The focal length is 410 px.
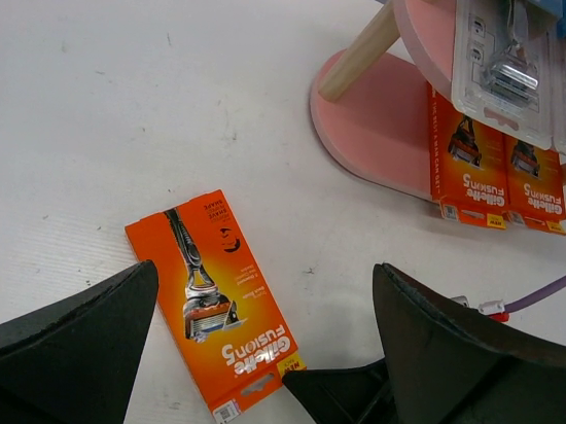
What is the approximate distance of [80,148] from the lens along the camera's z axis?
0.389 meters

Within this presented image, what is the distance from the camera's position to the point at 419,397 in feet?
0.329

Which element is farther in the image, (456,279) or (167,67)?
(456,279)

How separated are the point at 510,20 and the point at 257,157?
266mm

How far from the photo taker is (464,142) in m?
0.502

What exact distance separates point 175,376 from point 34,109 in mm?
285

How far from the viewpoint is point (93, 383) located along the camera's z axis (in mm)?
98

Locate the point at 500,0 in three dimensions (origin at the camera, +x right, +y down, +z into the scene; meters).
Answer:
(0.189, -0.183, 0.354)

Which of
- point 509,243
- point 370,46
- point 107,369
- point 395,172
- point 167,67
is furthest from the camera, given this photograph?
point 509,243

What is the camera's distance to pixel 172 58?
1.473 ft

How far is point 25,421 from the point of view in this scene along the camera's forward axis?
0.072m

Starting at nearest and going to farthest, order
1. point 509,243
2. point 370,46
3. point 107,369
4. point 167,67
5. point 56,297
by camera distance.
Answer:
point 107,369
point 56,297
point 370,46
point 167,67
point 509,243

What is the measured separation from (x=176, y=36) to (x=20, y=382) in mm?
455

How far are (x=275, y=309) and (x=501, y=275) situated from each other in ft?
1.099

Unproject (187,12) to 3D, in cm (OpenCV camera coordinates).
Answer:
(-11.0, -23.0, 47.1)

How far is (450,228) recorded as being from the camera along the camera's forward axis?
52.7cm

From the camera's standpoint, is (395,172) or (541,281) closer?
(395,172)

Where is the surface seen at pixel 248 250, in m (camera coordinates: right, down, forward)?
(-0.034, 0.038, 0.396)

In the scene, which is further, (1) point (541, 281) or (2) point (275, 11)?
(1) point (541, 281)

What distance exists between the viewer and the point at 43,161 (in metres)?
0.374

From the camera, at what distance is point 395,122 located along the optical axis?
504mm

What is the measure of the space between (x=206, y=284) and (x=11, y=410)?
30.7 cm

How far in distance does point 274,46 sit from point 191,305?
32.7cm
